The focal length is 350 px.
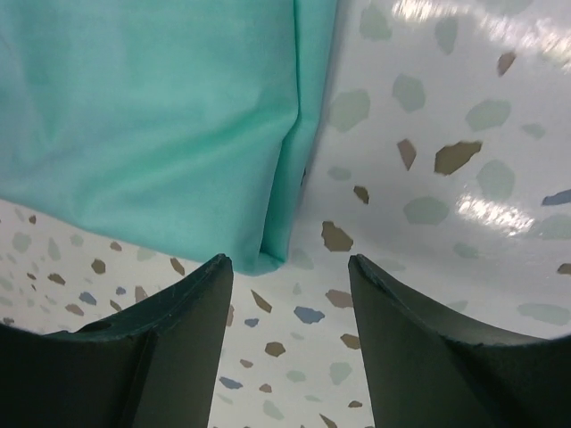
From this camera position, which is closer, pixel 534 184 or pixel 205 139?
pixel 534 184

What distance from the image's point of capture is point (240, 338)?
24.0 cm

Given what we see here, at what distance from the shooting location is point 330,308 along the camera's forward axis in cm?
20.4

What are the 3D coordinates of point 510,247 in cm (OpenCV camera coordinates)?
(9.8, 1.3, 15.6)

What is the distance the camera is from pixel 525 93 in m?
0.131

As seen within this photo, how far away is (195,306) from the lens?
95 millimetres

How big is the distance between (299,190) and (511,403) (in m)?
0.141

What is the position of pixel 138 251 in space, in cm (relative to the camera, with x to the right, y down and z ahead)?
(-10.5, 2.2, 23.9)

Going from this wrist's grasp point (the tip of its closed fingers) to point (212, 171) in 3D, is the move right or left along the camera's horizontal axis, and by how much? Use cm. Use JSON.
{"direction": "left", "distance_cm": 3.7}

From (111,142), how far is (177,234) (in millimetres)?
63

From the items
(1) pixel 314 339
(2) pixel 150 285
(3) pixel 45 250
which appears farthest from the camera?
(3) pixel 45 250

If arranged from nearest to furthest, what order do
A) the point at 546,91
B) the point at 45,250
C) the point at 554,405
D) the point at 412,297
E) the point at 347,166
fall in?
the point at 554,405 → the point at 412,297 → the point at 546,91 → the point at 347,166 → the point at 45,250

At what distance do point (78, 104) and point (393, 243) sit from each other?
18.5 centimetres

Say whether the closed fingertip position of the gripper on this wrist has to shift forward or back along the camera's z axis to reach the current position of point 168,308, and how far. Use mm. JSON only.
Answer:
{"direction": "back", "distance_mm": 63}

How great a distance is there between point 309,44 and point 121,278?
0.210 metres

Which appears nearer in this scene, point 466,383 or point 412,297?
point 466,383

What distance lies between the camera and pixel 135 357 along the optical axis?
60 mm

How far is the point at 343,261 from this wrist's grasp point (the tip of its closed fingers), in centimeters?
4.8

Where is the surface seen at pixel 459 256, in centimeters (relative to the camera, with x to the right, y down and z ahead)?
(7.9, 1.7, 16.6)

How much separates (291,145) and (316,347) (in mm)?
129

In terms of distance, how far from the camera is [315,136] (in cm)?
16.5

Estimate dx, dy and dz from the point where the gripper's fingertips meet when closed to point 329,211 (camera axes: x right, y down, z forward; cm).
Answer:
(2.0, -2.2, 2.9)

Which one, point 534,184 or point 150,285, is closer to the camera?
point 534,184

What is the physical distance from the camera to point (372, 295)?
0.356 ft

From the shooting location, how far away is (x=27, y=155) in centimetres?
21.9

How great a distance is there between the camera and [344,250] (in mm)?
185
